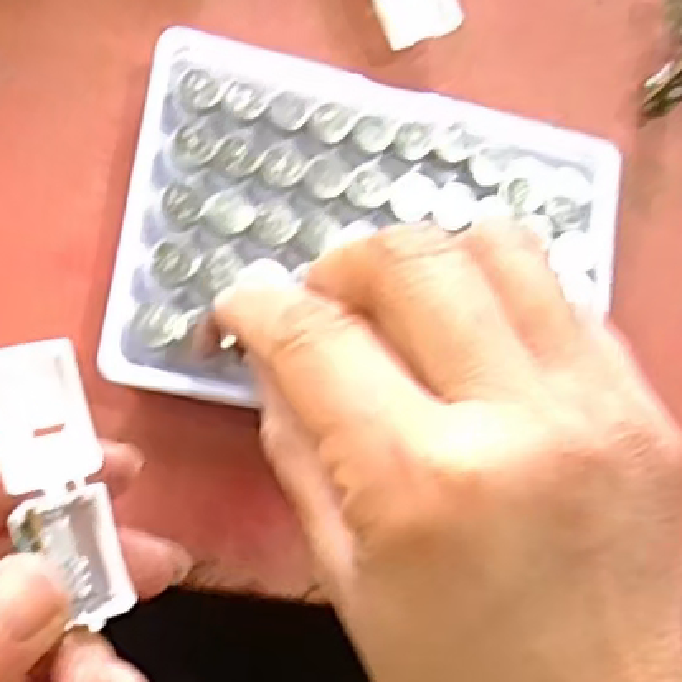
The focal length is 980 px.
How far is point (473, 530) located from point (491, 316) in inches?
1.71

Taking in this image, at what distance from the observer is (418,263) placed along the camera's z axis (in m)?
0.19

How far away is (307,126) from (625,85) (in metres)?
0.11

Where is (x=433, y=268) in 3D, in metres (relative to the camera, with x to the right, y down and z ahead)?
(0.016, -0.013, 0.190)

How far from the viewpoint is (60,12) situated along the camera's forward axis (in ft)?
0.87

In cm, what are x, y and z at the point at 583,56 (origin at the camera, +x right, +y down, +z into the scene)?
(6.9, -8.2, 31.6)

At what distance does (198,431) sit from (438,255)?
0.08 meters

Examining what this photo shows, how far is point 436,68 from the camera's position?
29.5 centimetres

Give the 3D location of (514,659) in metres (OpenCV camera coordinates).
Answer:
(0.030, 0.056, 0.172)

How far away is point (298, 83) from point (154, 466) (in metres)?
0.10

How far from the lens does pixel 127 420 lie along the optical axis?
0.783 ft

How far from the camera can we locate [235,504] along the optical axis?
0.796 ft

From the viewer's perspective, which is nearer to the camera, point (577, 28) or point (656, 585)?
point (656, 585)

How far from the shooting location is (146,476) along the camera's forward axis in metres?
0.24

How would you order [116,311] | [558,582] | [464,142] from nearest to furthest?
[558,582], [116,311], [464,142]

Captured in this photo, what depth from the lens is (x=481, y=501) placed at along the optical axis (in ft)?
0.54

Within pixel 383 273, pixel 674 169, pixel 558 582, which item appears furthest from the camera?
pixel 674 169

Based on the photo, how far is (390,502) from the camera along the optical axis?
168 mm

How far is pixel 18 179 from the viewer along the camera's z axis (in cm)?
24.8

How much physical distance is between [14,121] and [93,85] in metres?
0.02

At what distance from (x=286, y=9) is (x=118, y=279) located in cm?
9.8

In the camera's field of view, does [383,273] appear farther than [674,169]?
No
